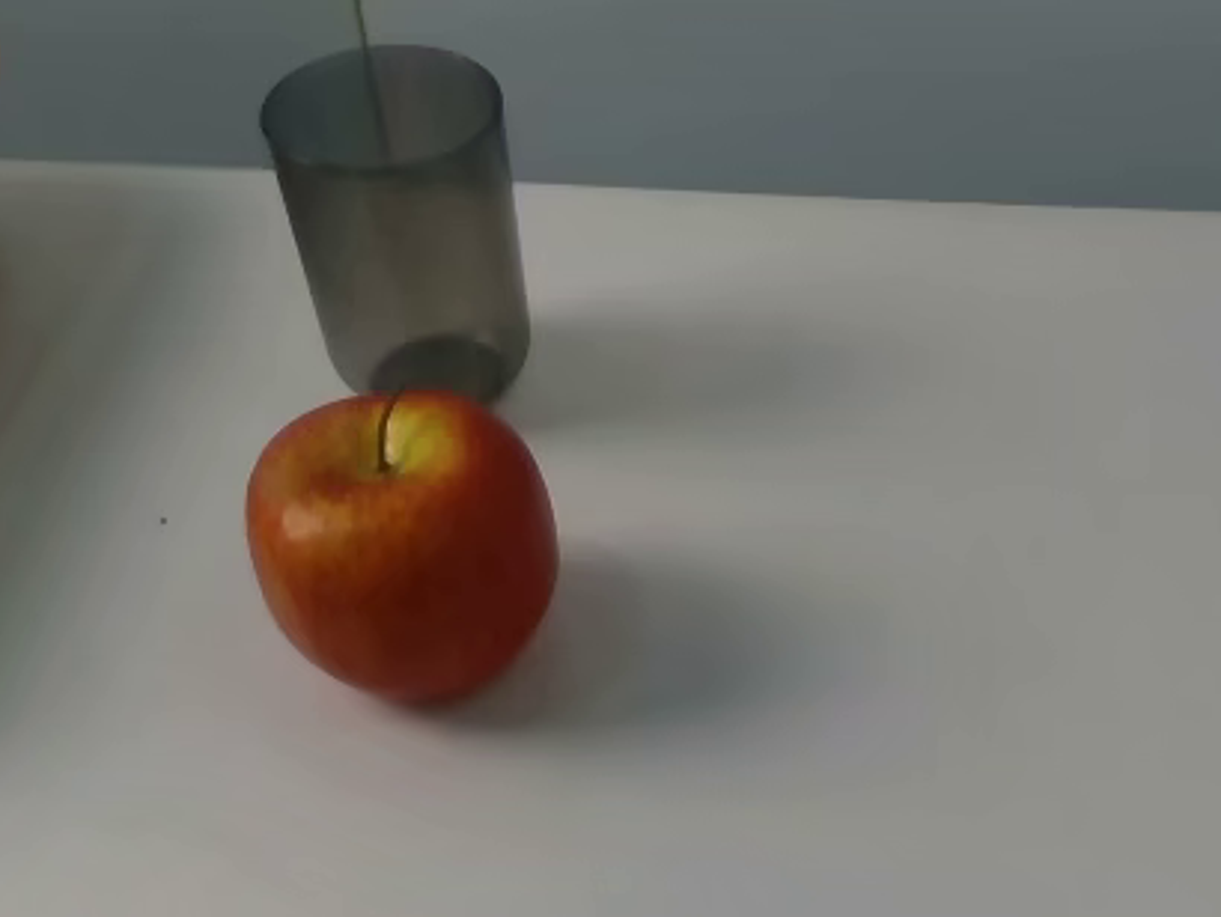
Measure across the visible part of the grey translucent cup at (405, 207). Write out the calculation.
True size ≈ 6.5 cm
Edges: (290, 222), (515, 194)
Apparent size = √((515 - 290)² + (222 - 194)²) = 227 px
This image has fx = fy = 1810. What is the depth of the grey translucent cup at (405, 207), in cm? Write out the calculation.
Depth = focal length × true size / apparent size = 1810 × 6.5 / 227 = 51.8 cm
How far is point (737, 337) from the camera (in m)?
0.602
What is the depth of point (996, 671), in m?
0.505
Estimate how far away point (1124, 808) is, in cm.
47.5
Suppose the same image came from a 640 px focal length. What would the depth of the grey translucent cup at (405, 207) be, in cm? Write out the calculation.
Depth = focal length × true size / apparent size = 640 × 6.5 / 227 = 18.3 cm
